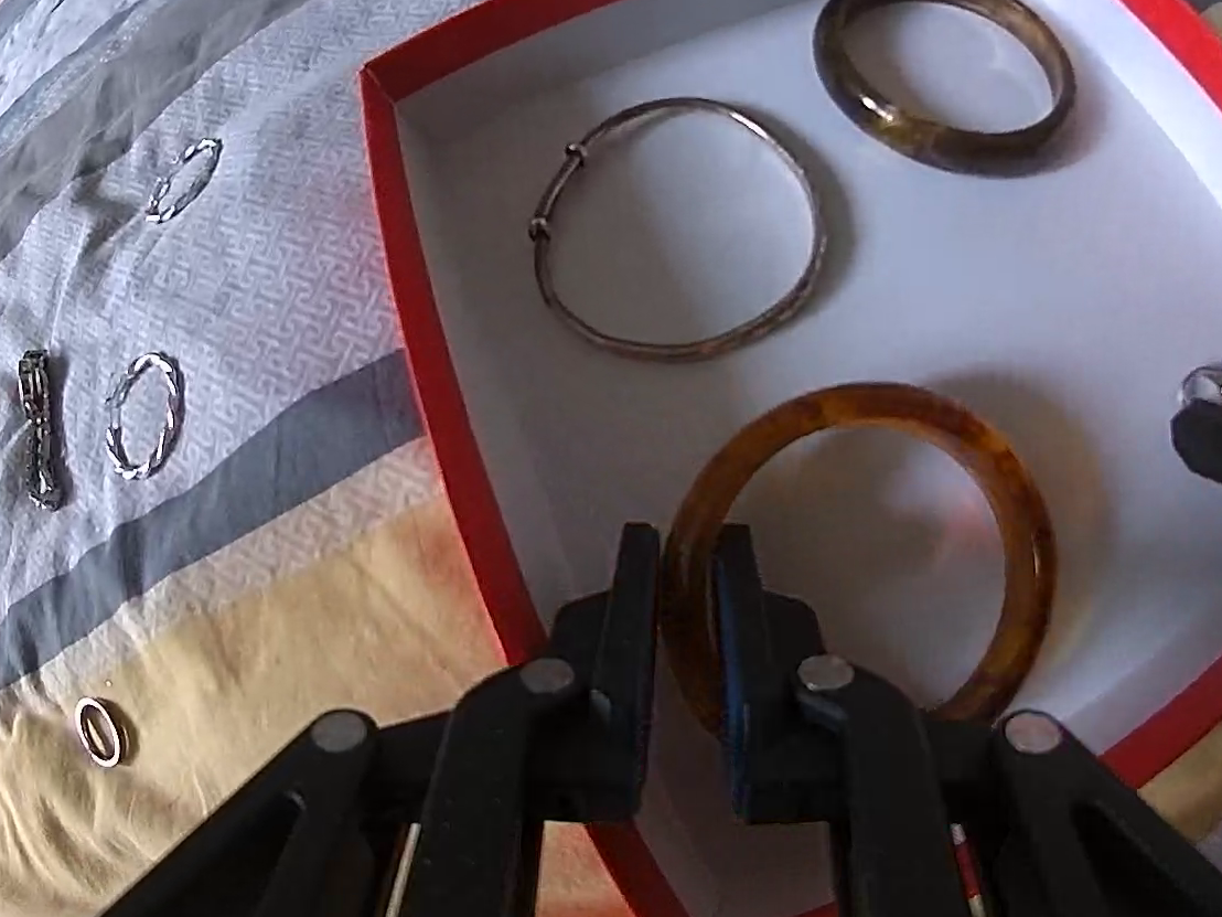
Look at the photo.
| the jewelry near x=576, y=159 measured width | 2.7 inches |
